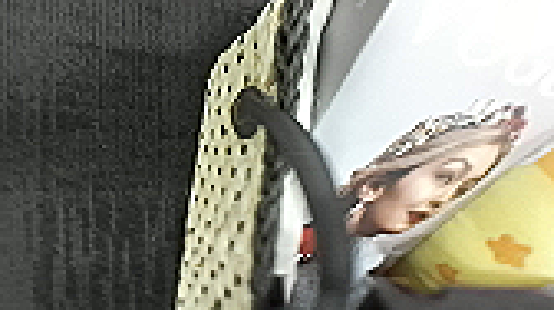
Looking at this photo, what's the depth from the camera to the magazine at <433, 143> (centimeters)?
17.3cm
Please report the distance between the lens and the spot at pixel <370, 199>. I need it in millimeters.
199mm
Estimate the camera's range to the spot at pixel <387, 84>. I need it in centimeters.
13.8cm
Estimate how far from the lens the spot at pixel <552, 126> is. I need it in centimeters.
19.0cm
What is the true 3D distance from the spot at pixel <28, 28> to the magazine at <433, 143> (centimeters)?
30.3cm
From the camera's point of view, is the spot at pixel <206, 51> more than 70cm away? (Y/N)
N
